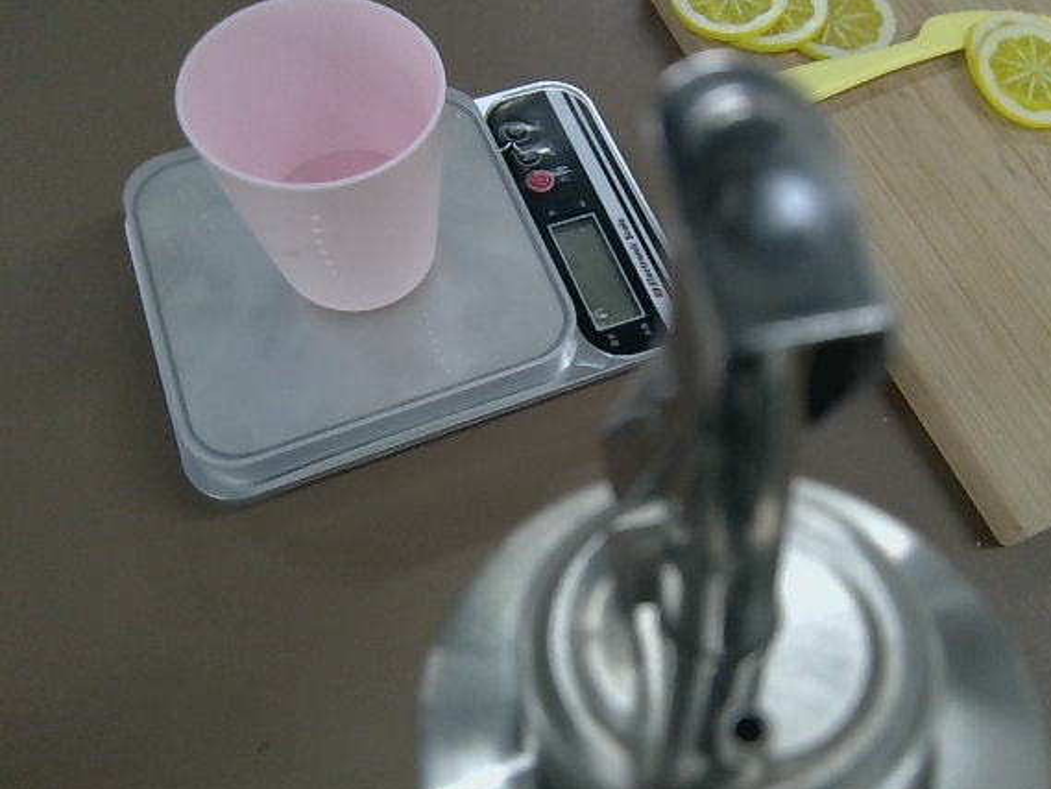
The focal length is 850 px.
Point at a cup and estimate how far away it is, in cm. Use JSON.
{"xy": [309, 98], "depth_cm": 28.9}
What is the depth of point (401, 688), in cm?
29.6
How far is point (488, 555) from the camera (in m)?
0.317
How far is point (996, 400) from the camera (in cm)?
34.1
